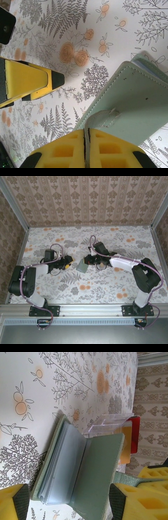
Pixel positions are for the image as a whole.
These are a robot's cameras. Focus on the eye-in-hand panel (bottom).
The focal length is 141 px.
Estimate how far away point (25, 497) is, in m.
0.085
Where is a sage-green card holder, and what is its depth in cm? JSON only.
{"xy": [94, 474], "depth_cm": 16.7}
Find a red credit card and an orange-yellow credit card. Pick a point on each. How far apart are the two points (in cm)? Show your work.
Red credit card: pixel (134, 433), depth ≈ 28.9 cm
Orange-yellow credit card: pixel (126, 447), depth ≈ 27.9 cm
Difference across the image ≈ 3.6 cm
Depth difference = 28.9 − 27.9 = 1.0 cm
Straight-line distance = √(difference across the image² + depth difference²) = √(3.6² + 1.0²) = 3.7 cm
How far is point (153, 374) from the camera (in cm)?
70.4
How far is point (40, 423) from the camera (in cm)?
15.0
